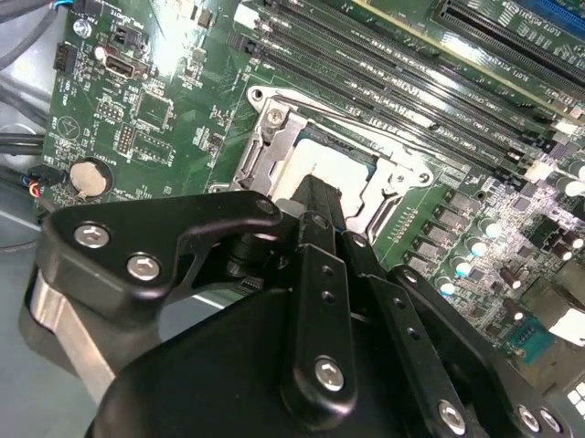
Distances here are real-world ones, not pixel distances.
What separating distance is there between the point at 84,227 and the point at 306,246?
0.056 metres

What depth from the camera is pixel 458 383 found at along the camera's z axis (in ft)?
0.318

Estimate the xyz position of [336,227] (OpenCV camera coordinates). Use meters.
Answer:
(0.017, 0.004, 0.136)

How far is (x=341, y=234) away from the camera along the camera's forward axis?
0.134 metres

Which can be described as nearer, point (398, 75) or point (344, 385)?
point (344, 385)

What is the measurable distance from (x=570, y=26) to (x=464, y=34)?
4.4cm

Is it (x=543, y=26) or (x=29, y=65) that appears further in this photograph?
(x=29, y=65)

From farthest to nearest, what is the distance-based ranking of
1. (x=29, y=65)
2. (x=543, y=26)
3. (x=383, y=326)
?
(x=29, y=65) > (x=543, y=26) > (x=383, y=326)

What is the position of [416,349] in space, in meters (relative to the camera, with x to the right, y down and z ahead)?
(0.028, 0.030, 0.081)

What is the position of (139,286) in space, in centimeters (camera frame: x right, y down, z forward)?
(-2.8, 1.3, 6.7)

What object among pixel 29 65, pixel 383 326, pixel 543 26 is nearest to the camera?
pixel 383 326

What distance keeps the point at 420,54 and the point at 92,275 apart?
0.162 metres

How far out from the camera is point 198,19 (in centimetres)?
16.7

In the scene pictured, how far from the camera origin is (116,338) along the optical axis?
0.068 metres

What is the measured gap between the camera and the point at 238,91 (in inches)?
7.03

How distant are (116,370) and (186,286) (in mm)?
36

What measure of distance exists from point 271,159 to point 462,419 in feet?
0.461

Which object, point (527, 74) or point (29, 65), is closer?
point (527, 74)

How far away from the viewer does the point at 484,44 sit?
15.8 centimetres

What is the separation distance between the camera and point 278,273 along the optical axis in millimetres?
112

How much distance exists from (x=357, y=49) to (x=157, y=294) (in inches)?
5.68

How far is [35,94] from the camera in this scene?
201 millimetres

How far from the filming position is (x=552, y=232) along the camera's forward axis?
183mm
